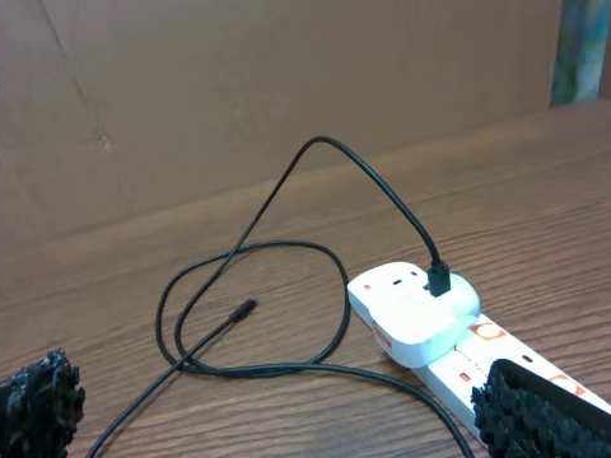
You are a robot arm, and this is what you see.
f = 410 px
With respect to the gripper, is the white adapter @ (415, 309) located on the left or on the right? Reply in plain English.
Aligning the TCP with the white adapter @ (415, 309) requires a shift to the right.

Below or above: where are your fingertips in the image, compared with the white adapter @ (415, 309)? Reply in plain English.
The fingertips appear below the white adapter @ (415, 309) in the image.

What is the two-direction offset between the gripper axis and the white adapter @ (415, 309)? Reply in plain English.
To center the white adapter @ (415, 309) on the tool axis, the gripper moves 8.3 cm right and 8.9 cm down.

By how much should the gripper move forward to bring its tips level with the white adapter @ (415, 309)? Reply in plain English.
Projected onto the approach axis, the distance from the fingertips to the white adapter @ (415, 309) comes to 15.1 cm.

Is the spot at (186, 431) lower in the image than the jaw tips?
Yes.

